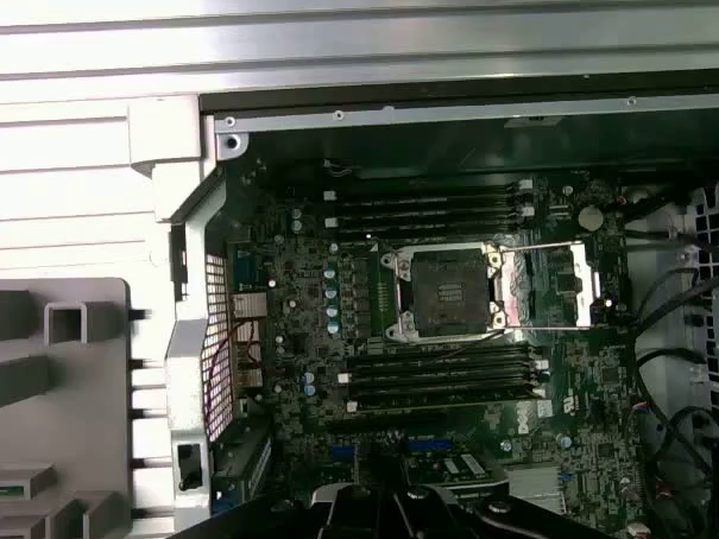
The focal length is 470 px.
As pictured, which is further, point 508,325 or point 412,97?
point 508,325

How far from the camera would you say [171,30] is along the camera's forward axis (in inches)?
15.10

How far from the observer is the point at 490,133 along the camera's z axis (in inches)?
9.81

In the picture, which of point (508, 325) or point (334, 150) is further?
point (508, 325)

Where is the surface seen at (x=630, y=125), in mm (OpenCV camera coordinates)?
(141, -75, 247)

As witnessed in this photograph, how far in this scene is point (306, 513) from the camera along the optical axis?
0.347 feet

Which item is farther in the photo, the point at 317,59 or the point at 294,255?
the point at 317,59

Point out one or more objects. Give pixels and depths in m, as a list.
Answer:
- green motherboard [316, 378]: 0.357 m
- black-framed square socket [446, 289]: 0.363 m

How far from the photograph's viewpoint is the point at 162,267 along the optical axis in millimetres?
224

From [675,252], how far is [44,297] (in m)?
0.51

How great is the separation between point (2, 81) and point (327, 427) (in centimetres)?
38.4

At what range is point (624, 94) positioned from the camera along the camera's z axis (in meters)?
0.22

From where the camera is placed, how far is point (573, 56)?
1.282 feet

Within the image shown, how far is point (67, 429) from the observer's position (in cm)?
36.2

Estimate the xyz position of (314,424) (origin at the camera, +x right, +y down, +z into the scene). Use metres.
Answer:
(-0.034, 0.118, 0.356)

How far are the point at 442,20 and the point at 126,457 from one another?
1.428ft

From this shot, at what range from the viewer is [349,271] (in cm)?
36.1

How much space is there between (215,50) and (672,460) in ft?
1.60
